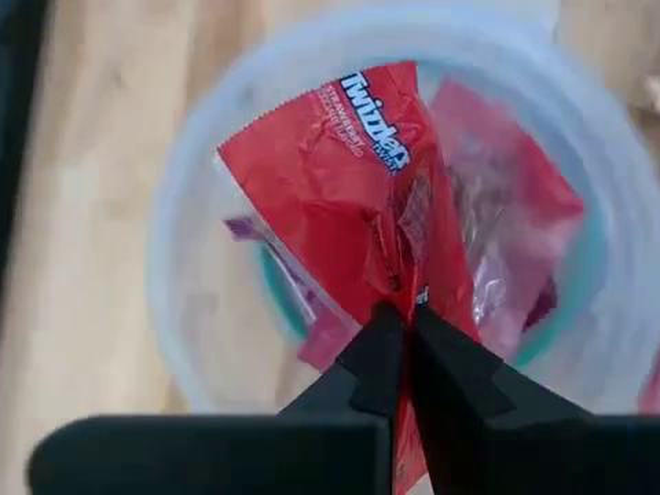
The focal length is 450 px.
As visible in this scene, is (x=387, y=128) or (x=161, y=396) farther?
(x=161, y=396)

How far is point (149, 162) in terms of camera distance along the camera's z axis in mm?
276

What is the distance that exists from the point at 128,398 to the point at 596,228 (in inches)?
10.70

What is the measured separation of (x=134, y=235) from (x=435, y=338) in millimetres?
238

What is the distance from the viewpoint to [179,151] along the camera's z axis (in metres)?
0.270

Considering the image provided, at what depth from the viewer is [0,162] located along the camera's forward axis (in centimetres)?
27.7

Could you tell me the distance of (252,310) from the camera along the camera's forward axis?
250mm

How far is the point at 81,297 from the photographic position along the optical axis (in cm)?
28.5

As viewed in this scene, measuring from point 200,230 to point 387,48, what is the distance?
0.144 metres

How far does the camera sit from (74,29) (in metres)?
0.283

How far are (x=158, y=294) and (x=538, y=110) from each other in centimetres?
22.9

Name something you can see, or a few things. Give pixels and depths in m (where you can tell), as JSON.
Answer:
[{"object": "red candy packet", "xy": [356, 193], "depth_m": 0.110}, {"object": "clear container", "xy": [611, 206]}]

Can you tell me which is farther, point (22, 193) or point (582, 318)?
point (22, 193)

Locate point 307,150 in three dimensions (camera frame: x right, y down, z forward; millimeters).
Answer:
(-6, -25, 116)

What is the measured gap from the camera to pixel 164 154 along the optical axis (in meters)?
0.273

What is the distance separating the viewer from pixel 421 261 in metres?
0.102

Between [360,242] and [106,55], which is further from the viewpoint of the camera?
[106,55]

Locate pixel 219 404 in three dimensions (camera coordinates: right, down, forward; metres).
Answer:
(-0.061, 0.088, 0.254)
